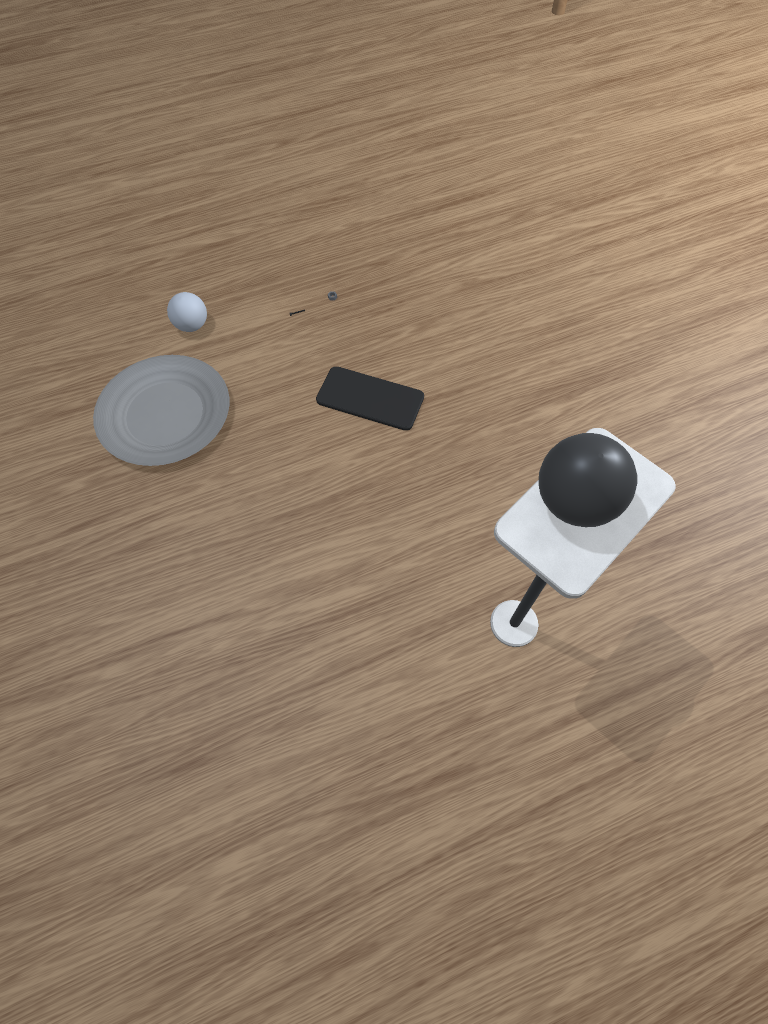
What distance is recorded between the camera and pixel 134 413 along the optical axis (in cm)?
89.2

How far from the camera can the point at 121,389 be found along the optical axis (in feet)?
2.96

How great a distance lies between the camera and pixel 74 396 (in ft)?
2.99

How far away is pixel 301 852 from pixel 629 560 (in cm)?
50.9

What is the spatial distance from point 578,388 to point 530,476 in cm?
16.8

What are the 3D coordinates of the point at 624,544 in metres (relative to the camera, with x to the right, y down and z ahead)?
(0.176, 0.024, 0.462)

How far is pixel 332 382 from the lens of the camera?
35.77 inches

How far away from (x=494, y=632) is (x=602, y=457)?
1.226ft

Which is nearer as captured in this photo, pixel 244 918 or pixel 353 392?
pixel 244 918

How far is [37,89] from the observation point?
124.4 centimetres

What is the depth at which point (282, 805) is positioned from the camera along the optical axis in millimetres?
670

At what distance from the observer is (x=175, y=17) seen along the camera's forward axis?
53.40 inches

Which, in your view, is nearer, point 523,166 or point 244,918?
point 244,918

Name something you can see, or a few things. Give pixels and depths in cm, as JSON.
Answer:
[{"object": "ball", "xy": [187, 312], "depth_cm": 91.8}]

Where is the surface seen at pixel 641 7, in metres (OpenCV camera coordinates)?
(0.556, -1.089, 1.362)

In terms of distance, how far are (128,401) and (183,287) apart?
0.756 feet

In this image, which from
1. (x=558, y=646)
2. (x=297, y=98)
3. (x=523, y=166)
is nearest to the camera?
(x=558, y=646)

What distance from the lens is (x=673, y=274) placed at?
1.01 meters
